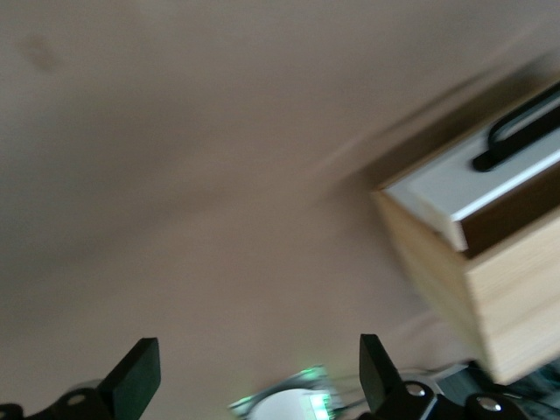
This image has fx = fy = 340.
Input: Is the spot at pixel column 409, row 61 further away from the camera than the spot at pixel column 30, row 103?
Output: Yes
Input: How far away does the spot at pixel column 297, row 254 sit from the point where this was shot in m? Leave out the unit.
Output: 0.527
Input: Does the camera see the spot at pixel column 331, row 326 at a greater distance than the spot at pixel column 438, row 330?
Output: No
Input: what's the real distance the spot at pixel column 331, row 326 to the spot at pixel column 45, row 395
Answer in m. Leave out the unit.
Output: 0.480
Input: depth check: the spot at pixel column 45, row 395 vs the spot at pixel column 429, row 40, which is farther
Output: spot at pixel column 45, row 395
